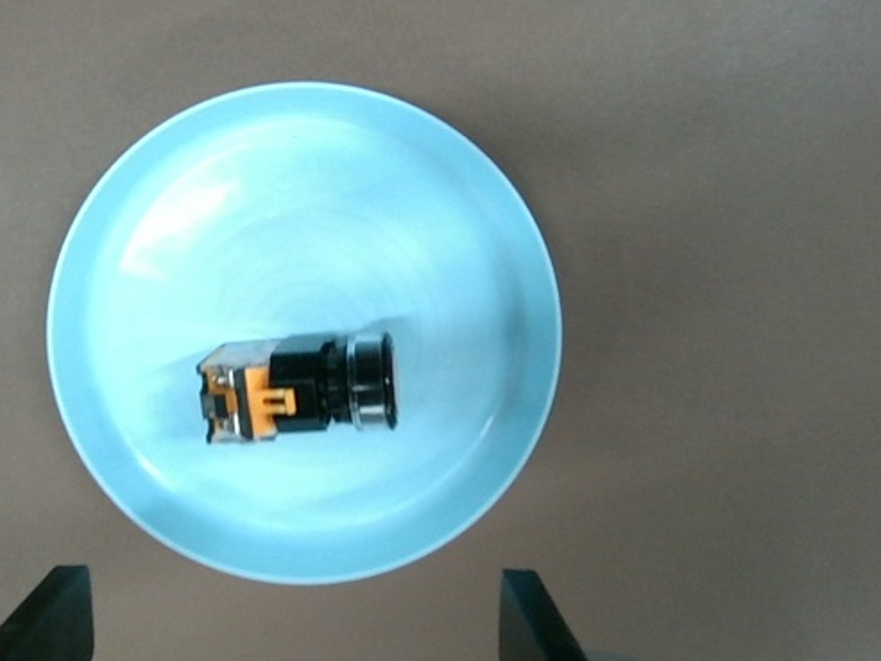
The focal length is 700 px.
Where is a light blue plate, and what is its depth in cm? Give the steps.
Location: (283, 210)
Edge pixels: (49, 333), (559, 333)
Size in the image = 559 − 49 = 510 px
Real size ≈ 18.4 cm
Distance from the camera = focal length × real size ÷ size in the image = 700 × 18.4 ÷ 510 = 25.3 cm
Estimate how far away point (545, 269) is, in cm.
24.7
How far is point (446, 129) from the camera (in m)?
0.236
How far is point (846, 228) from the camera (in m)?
0.265
